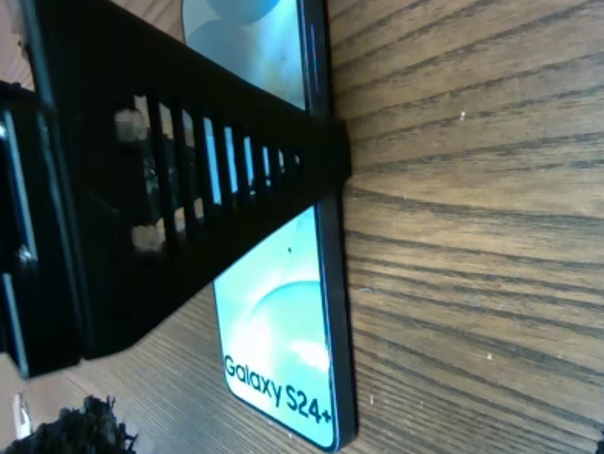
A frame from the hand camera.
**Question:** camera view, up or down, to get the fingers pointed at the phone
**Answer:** up

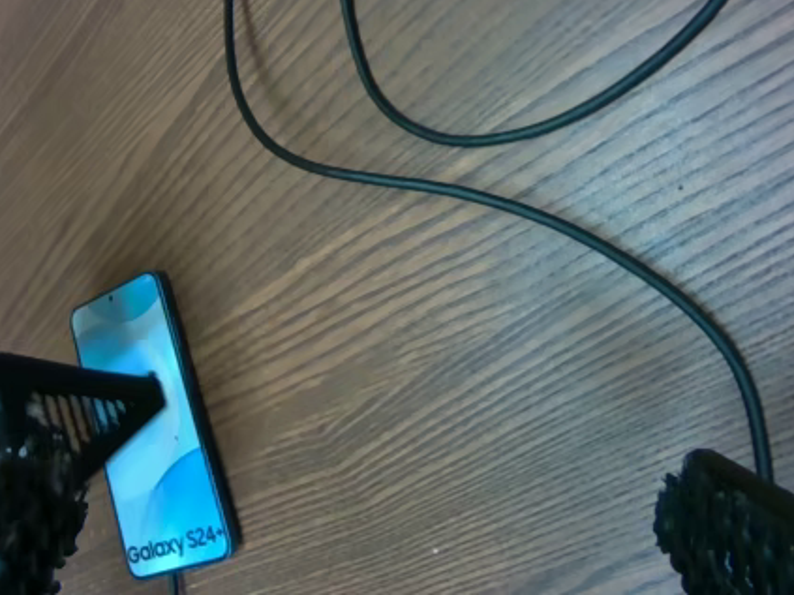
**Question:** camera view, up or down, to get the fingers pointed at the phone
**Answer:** down

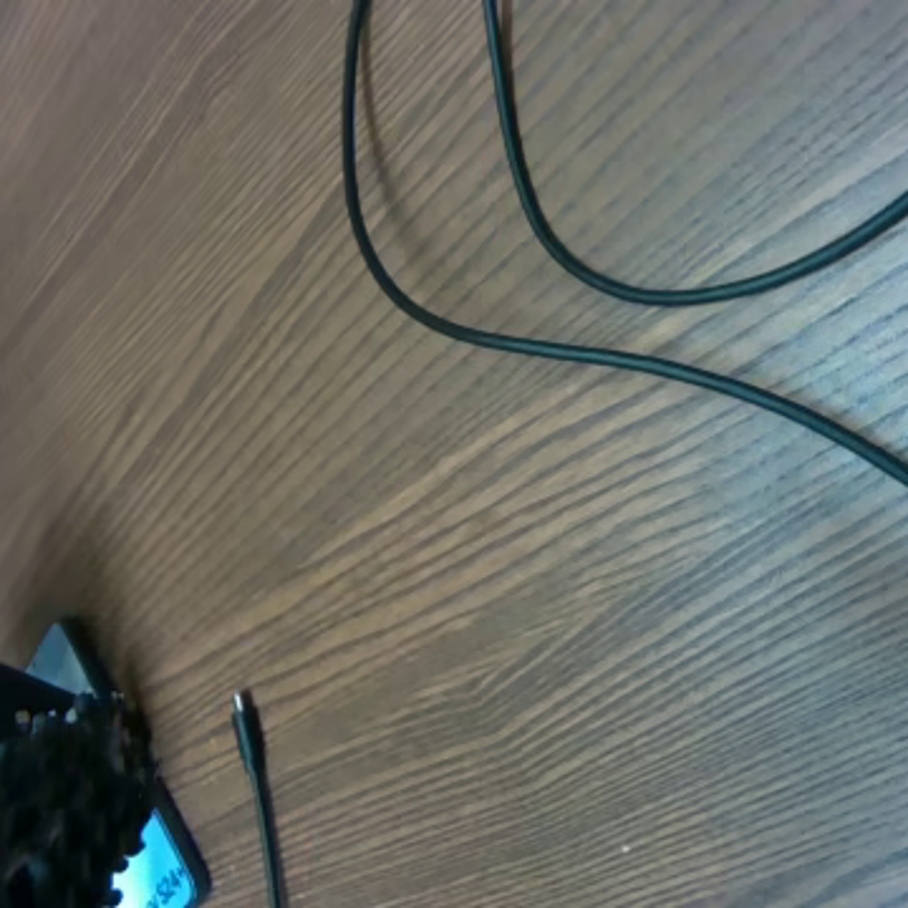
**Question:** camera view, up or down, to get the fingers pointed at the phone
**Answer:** down

